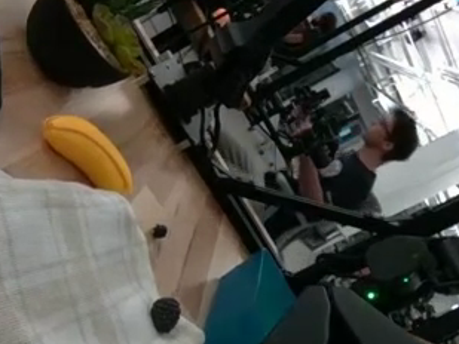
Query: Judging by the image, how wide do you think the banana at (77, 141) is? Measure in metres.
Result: 0.035 metres
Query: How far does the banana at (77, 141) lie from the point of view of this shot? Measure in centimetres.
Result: 40.0 centimetres
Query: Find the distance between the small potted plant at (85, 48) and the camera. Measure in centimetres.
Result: 43.3 centimetres
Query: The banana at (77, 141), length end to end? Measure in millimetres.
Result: 87 millimetres
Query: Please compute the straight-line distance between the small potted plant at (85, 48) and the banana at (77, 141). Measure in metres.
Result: 0.097 metres
